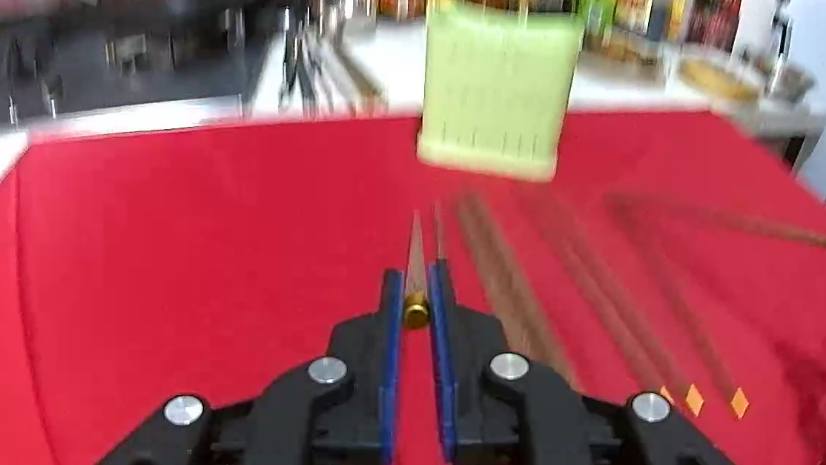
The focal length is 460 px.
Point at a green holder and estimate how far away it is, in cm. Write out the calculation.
Pixel: (497, 95)
Edge pixels: (424, 80), (570, 100)
Apparent size = √((570 - 424)² + (100 - 80)²) = 147 px
True size ≈ 13.6 cm
Distance = focal length × true size / apparent size = 460 × 13.6 / 147 = 42.6 cm
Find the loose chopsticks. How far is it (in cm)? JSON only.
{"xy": [509, 288], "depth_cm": 30.7}
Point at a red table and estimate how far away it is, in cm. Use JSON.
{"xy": [153, 265], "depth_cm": 30.2}
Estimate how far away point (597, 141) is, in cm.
49.5
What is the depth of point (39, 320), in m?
0.238
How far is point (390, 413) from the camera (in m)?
0.071
